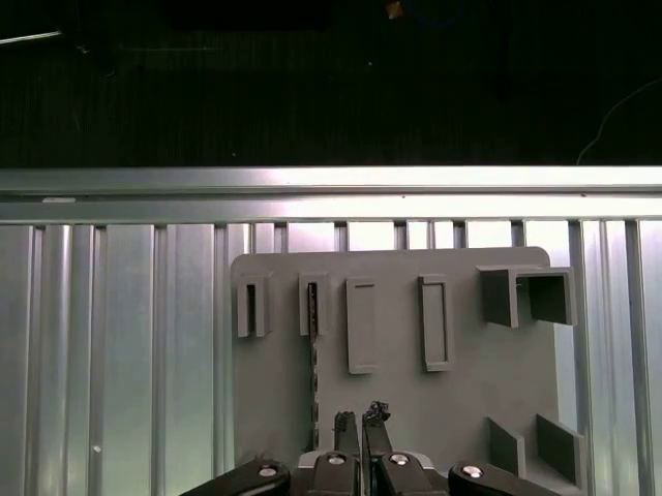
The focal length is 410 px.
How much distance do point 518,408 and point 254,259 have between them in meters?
0.193

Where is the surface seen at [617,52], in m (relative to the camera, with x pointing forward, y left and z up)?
(1.111, -0.788, 0.553)

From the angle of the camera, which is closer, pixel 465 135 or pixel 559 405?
pixel 559 405

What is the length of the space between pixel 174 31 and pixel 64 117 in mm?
359

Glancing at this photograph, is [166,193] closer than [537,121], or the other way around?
[166,193]

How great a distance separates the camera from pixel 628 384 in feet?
0.885

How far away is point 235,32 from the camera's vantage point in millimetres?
1063

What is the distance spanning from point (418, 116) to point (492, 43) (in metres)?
0.291

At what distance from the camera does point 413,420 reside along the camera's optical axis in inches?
10.15

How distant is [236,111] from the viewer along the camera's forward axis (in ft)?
3.453

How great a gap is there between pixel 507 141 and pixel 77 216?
1071 millimetres

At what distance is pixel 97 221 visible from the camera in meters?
0.265

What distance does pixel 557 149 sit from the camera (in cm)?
108.8

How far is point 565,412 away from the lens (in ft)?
0.877

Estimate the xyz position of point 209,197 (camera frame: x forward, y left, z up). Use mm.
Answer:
(268, 79, 36)

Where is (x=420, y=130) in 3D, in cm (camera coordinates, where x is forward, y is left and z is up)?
(107.1, -23.8, 32.2)

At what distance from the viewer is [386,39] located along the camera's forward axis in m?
1.084

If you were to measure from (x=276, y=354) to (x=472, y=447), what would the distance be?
13.7 cm

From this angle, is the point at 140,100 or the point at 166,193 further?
the point at 140,100

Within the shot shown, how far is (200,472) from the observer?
259 millimetres

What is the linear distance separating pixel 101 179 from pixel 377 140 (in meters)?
0.880
